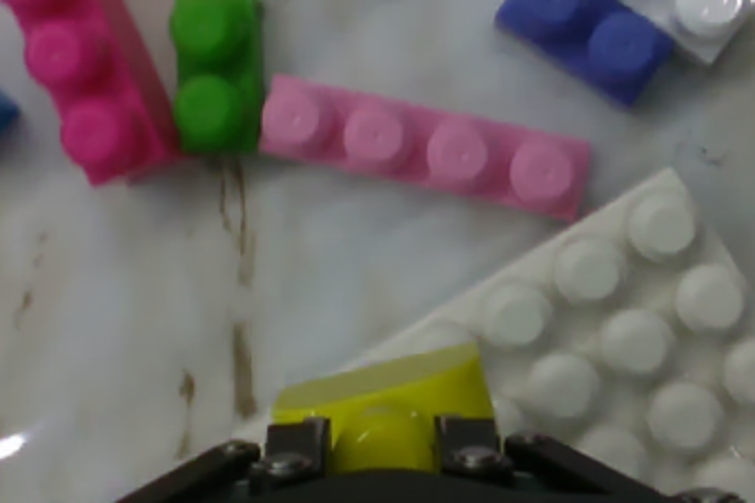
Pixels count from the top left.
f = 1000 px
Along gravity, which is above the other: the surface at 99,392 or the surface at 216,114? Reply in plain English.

The surface at 216,114 is higher.

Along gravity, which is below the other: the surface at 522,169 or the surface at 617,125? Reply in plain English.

It's the surface at 617,125.

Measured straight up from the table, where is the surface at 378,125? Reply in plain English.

It's 3.8 cm up.

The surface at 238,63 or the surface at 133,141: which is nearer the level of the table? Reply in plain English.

The surface at 238,63 is lower.

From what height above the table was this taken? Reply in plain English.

It's 40.6 cm up.

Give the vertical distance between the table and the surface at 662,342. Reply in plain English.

It's 4.3 cm up.

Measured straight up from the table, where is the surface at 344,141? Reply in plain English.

Its height is 2.8 cm.

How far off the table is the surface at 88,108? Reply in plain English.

Its height is 5.5 cm.

